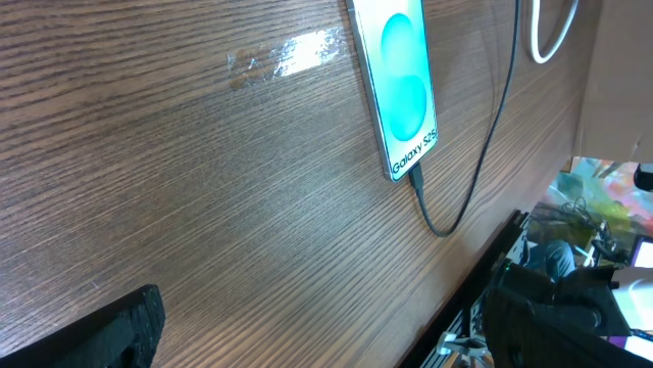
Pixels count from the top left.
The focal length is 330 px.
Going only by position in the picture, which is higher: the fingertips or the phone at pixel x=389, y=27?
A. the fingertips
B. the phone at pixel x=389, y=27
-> B. the phone at pixel x=389, y=27
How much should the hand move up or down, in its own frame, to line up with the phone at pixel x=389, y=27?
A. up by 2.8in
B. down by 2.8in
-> A. up by 2.8in
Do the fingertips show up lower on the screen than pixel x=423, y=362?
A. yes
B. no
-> B. no
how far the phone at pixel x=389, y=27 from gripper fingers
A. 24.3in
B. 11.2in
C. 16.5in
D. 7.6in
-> D. 7.6in
